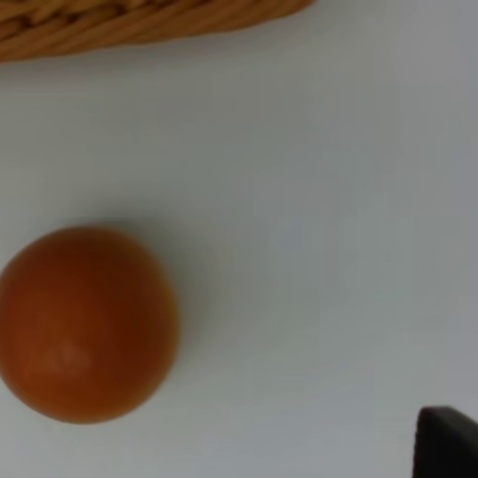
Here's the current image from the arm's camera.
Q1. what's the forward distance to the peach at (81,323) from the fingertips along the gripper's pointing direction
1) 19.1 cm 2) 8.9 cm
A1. 2) 8.9 cm

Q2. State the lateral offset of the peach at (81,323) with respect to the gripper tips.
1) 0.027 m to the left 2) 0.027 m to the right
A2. 1) 0.027 m to the left

